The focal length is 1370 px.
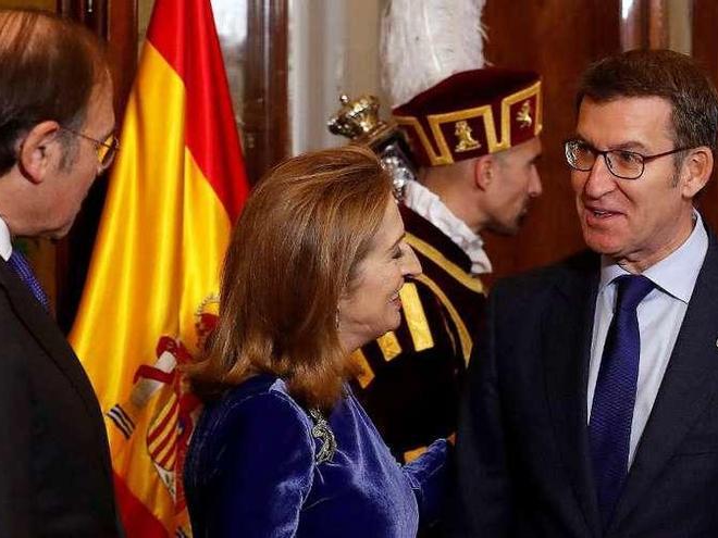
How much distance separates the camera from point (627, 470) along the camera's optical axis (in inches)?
82.7

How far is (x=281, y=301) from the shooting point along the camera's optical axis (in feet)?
6.45

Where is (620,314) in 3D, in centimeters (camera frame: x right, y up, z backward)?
(41, -7, -217)

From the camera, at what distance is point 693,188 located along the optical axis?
2217 millimetres

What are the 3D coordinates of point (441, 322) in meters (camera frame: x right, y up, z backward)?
(0.19, -0.12, -3.10)

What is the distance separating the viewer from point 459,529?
7.39 feet

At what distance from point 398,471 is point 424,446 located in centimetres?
80

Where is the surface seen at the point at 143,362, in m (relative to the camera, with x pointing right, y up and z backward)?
(-0.49, -0.21, -3.09)

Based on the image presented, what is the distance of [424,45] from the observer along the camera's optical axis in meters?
3.56

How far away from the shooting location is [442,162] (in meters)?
3.34

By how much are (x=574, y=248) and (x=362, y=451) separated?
1887 mm

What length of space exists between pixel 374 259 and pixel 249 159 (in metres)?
1.84

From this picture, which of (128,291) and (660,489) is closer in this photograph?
(660,489)

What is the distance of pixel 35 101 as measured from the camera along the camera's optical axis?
5.37 feet

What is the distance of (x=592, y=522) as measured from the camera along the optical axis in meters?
2.08

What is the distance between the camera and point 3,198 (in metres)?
1.66

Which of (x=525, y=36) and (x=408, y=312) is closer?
(x=408, y=312)

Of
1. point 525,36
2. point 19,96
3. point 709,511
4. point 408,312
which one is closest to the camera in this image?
point 19,96

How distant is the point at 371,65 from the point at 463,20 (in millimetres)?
468

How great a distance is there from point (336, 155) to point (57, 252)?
1.55 metres

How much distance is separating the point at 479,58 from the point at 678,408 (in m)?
1.76

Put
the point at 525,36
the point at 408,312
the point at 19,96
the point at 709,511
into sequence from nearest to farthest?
1. the point at 19,96
2. the point at 709,511
3. the point at 408,312
4. the point at 525,36
